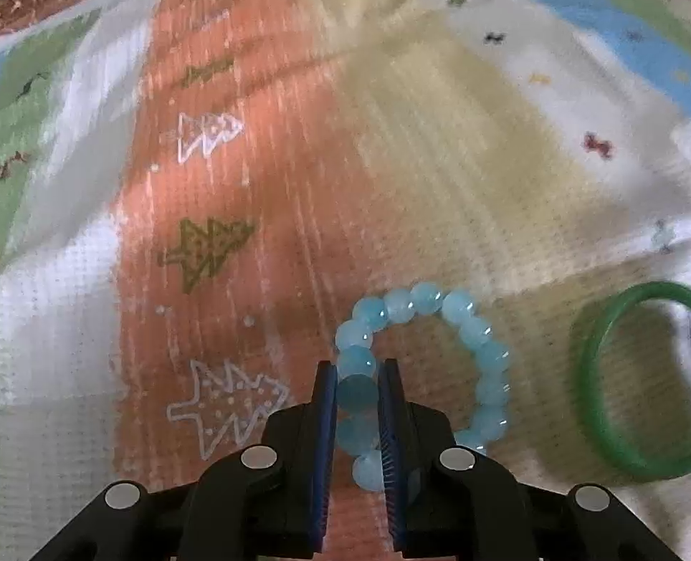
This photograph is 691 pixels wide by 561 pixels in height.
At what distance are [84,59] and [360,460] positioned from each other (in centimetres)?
33.0

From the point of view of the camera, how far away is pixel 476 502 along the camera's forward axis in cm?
6.4

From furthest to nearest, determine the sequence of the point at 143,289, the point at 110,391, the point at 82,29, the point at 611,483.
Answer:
the point at 82,29, the point at 143,289, the point at 110,391, the point at 611,483

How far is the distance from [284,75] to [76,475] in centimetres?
22.2

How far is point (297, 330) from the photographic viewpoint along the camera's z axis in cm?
15.0

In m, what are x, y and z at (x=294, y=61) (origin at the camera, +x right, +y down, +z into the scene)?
(-0.031, -0.130, 0.238)

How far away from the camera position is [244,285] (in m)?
0.160

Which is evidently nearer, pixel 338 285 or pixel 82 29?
pixel 338 285

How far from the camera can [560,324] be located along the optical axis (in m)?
0.143

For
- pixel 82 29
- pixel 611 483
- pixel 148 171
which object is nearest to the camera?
pixel 611 483

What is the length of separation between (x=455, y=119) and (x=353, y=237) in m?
0.087

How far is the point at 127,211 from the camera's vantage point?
0.595 feet

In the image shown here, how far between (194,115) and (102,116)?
6.9 centimetres

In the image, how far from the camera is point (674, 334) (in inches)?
5.36

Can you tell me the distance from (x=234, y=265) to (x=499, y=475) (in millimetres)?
124

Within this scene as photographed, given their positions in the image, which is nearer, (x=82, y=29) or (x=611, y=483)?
(x=611, y=483)

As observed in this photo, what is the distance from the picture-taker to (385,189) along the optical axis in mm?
179

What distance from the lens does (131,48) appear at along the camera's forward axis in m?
0.262

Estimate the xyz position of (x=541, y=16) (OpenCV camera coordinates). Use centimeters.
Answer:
(14.6, -19.8, 26.4)

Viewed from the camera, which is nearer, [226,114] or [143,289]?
[143,289]

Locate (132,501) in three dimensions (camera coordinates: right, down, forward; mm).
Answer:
(-37, 38, 63)

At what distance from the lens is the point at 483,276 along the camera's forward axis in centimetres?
15.5

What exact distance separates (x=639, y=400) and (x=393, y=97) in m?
0.181
